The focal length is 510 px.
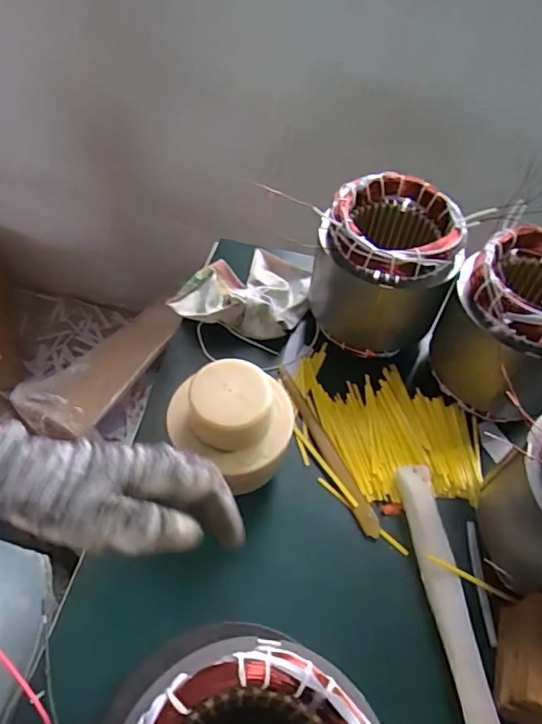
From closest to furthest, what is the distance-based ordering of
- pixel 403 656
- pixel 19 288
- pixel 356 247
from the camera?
pixel 403 656 < pixel 356 247 < pixel 19 288

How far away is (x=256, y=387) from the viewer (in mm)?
439

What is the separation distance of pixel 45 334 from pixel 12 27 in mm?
768

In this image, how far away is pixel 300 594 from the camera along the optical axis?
49.3 centimetres

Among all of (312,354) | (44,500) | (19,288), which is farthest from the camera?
(19,288)

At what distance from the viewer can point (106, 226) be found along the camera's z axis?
1501mm

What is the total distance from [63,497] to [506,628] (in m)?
0.38

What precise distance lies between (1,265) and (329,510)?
4.486 ft

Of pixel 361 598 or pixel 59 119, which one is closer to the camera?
pixel 361 598

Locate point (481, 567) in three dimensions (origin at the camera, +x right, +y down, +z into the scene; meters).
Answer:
(0.195, 0.190, 0.476)

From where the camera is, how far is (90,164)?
1.38m

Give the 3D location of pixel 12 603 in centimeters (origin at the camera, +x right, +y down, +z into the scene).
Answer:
(-25.0, 23.3, 49.7)

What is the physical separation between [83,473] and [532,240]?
49.2 cm

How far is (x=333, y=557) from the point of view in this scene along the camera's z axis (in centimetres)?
50.0

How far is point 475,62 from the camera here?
115.6 centimetres

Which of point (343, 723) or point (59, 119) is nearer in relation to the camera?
point (343, 723)

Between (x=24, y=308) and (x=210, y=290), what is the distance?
108.7cm

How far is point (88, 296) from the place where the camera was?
1575mm

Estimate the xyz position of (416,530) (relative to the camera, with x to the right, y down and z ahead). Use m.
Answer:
(0.137, 0.158, 0.485)

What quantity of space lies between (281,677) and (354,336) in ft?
1.41

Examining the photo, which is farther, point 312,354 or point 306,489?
point 312,354

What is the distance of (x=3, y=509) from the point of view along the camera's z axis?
0.26m

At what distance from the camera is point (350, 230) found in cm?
52.5
